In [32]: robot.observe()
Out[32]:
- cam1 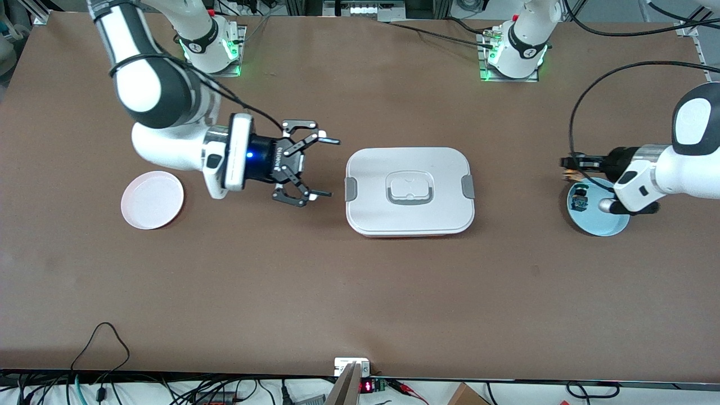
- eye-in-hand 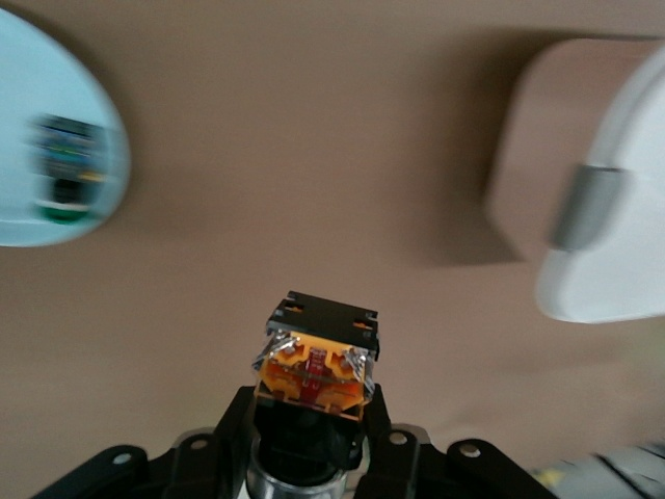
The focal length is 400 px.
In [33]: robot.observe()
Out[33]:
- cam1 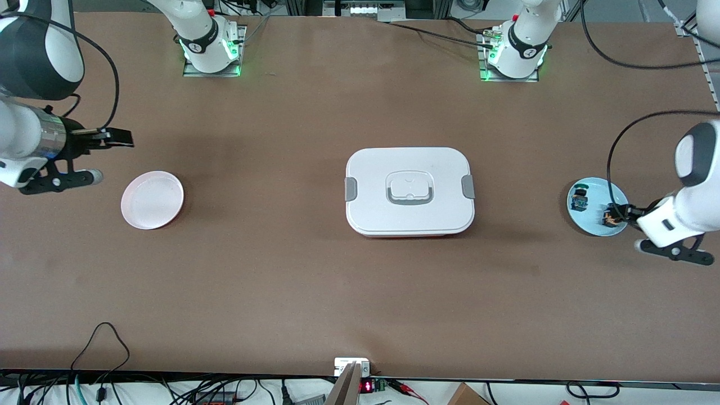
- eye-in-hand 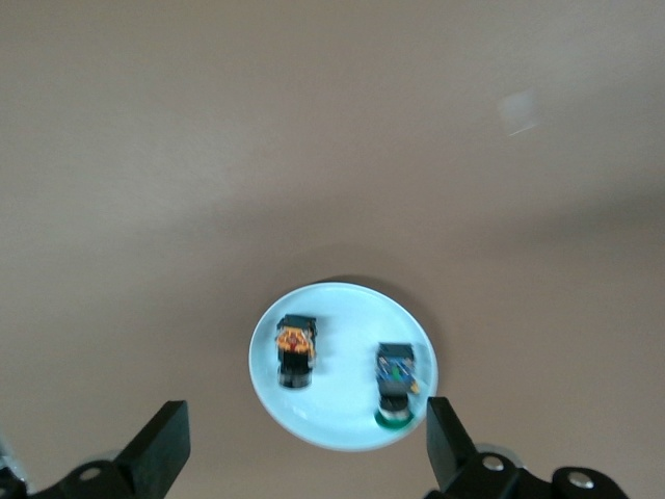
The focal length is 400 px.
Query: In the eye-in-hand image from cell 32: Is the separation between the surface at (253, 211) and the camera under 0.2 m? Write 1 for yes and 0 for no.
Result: 0
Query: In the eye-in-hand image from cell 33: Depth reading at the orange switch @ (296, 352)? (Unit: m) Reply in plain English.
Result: Close to 0.390 m.
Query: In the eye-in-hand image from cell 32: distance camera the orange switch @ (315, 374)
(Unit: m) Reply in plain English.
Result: Maybe 0.131 m.
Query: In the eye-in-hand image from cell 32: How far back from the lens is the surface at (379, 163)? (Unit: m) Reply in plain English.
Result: It's about 0.388 m away.
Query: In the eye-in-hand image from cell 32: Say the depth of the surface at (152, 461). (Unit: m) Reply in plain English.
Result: The depth is 0.115 m.
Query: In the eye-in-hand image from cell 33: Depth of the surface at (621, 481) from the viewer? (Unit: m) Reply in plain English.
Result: Roughly 0.410 m from the viewpoint.
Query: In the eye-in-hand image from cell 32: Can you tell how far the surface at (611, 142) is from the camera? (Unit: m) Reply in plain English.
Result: 0.257 m.
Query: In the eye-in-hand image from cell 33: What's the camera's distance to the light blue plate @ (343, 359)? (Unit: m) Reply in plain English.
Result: It's 0.417 m away.
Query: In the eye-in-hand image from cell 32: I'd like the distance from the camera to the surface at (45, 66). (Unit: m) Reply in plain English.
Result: It's roughly 0.281 m from the lens.
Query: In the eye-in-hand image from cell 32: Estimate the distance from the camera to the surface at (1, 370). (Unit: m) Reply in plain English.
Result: Roughly 0.420 m.
